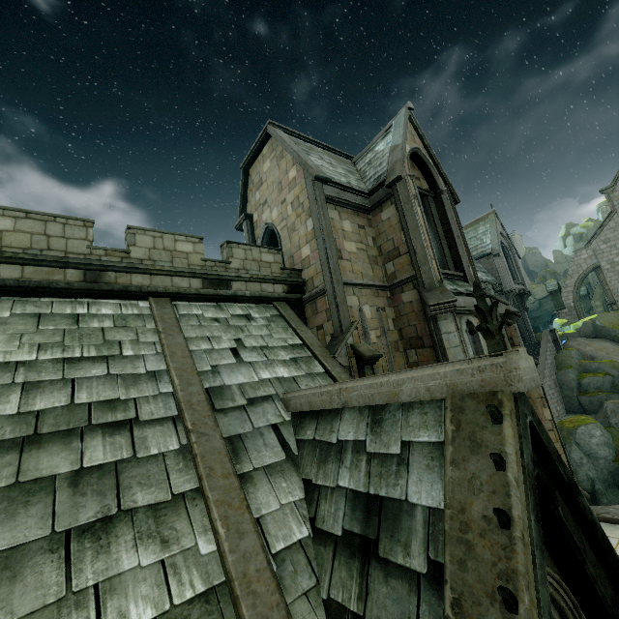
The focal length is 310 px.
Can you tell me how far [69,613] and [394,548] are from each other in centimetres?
372

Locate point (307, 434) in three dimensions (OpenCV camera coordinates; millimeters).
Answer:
(-48, 2510, 6203)

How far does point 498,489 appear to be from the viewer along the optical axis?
3080 millimetres

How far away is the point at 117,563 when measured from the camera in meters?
3.88

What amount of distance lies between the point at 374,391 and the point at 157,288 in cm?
712

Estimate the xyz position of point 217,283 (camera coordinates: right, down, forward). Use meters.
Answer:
(-3.05, -0.85, 10.23)

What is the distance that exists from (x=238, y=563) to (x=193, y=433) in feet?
7.21

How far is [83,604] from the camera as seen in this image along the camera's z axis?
350cm

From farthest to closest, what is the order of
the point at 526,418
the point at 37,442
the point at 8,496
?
1. the point at 37,442
2. the point at 8,496
3. the point at 526,418

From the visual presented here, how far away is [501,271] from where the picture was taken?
31375 millimetres

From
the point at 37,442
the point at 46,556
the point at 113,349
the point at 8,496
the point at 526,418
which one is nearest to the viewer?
the point at 526,418

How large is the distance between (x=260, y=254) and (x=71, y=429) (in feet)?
26.1

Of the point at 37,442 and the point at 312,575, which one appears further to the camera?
the point at 37,442

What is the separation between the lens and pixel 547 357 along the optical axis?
26.9 metres

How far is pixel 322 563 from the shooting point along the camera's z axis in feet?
14.9

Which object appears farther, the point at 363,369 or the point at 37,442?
the point at 363,369

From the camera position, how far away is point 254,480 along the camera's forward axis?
5.42 meters

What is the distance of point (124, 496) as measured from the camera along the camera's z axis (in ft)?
14.9

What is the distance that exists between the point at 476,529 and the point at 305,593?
8.89 ft

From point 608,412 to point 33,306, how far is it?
3072 centimetres

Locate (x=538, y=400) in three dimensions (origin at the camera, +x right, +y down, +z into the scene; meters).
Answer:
(9.89, 3.95, 13.38)

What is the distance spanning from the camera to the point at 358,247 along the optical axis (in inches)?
482

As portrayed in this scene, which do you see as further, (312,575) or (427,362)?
(427,362)
